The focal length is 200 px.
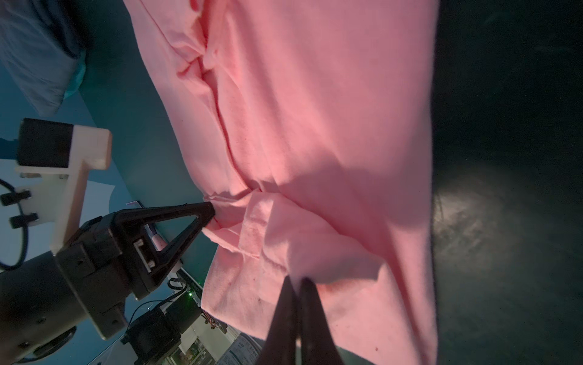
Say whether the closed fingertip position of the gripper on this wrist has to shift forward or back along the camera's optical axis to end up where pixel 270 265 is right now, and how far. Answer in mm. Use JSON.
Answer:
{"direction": "forward", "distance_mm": 23}

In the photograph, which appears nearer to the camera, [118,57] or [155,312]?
[118,57]

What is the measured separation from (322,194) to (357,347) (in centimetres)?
10.0

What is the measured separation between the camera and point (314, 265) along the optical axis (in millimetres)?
94

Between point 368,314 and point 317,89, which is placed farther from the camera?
point 368,314

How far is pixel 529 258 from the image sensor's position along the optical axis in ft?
0.256

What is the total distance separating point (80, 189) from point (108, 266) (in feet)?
0.179

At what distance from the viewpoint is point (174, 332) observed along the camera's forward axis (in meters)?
0.413

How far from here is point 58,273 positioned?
13.2 centimetres

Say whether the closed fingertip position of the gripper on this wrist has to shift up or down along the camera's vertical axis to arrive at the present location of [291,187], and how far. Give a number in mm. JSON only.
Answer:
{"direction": "up", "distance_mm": 41}

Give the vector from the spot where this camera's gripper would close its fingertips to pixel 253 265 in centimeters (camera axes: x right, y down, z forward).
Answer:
(-3.0, 1.9, 6.9)

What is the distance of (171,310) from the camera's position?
0.445 meters

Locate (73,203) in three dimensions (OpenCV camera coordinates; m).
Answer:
(-0.149, 0.020, 0.139)

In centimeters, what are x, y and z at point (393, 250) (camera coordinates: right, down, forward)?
(5.3, 3.7, 10.5)

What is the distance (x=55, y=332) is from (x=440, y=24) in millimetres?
257

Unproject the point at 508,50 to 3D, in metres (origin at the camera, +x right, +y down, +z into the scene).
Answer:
(0.066, -0.034, 0.062)

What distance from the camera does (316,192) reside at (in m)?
0.120

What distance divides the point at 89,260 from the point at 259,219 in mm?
113

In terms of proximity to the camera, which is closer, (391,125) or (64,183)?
(391,125)

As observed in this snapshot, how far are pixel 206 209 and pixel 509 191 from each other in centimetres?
21.1

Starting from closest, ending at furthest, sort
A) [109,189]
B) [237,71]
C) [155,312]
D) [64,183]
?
1. [237,71]
2. [64,183]
3. [155,312]
4. [109,189]

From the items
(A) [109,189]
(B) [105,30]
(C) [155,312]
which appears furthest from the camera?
(A) [109,189]

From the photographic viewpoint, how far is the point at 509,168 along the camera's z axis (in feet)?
0.235

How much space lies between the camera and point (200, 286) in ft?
1.461

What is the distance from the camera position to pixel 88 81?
363 mm

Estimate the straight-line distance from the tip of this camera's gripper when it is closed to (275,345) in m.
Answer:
0.036

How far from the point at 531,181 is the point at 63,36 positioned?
17.30 inches
